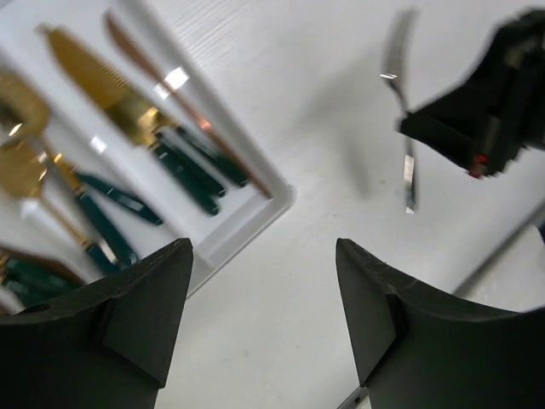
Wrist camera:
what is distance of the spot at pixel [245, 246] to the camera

353 mm

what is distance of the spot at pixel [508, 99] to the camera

204 mm

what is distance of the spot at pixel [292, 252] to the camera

371 mm

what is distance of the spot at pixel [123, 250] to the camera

299 mm

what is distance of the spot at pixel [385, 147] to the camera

385 mm

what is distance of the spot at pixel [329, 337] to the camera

410 mm

